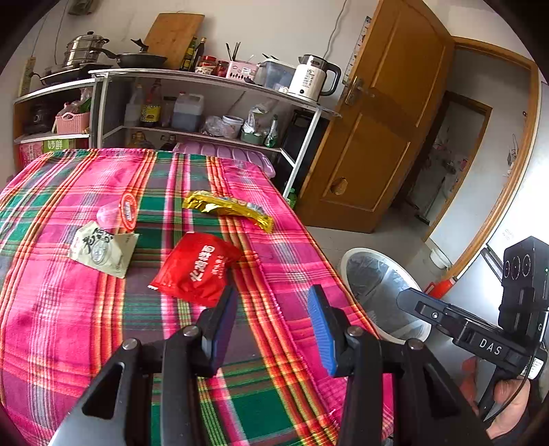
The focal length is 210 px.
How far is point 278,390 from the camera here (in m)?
0.133

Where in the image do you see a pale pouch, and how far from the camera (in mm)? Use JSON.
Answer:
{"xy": [103, 249], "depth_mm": 163}

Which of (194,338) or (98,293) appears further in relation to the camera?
(98,293)

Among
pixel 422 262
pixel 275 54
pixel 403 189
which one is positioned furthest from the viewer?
pixel 403 189

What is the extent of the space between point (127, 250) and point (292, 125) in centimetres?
127.7

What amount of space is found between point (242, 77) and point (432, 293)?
1.513m

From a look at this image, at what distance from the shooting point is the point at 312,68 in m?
0.703

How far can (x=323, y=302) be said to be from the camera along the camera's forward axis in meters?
0.100

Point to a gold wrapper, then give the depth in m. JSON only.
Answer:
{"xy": [228, 208], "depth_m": 0.271}

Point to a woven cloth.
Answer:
[86,326]

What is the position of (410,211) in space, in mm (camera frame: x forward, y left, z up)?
(2735, -2138, 382)

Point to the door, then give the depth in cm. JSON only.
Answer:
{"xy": [377, 137], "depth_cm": 106.6}

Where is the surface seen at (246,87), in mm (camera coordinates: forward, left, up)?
(740, 107, 639)

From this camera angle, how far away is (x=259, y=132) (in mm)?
1113

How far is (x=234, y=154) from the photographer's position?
1.092 m

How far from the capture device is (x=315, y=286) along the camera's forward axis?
0.373 ft

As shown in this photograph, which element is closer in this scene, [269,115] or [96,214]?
[96,214]

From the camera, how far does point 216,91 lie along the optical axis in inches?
40.45

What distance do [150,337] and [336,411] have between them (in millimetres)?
164

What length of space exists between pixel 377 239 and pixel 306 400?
175.4 cm

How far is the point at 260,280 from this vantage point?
22.3 centimetres
